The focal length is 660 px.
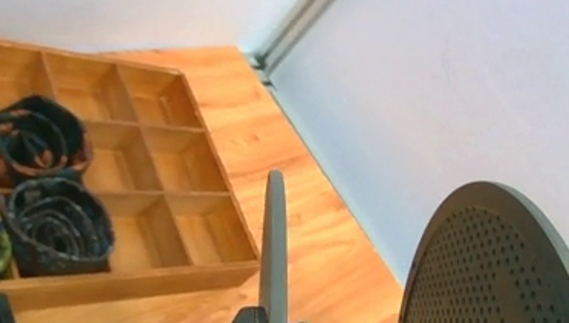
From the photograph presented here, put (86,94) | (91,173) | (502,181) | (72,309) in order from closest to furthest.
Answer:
(72,309) < (91,173) < (86,94) < (502,181)

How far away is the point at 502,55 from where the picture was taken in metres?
0.839

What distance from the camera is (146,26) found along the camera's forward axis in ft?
2.695

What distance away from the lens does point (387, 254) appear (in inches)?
38.47

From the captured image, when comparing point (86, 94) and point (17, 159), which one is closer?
point (17, 159)

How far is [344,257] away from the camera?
845mm

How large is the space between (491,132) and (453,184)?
0.287 feet

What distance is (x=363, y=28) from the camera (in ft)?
3.138

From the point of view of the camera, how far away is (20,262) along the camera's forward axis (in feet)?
1.651

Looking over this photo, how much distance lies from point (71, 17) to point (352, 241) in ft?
1.433

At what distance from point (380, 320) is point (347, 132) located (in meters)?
0.302

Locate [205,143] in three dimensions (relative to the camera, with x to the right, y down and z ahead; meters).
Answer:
(-0.088, -0.019, 0.742)

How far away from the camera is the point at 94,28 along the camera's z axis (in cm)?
76.7

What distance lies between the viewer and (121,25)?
78.7cm

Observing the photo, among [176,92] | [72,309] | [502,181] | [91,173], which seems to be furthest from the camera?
[502,181]

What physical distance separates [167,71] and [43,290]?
0.333m

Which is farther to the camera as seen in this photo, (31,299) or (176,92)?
(176,92)

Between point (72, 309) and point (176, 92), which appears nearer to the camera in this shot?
point (72, 309)

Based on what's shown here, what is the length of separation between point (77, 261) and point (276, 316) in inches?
16.64

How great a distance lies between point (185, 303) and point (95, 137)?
0.193 meters

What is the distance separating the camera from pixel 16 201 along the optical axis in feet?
1.732

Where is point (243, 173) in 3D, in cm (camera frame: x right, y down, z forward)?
(-5.1, 1.7, 82.4)

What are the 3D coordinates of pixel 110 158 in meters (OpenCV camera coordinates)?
(-0.182, -0.002, 0.695)
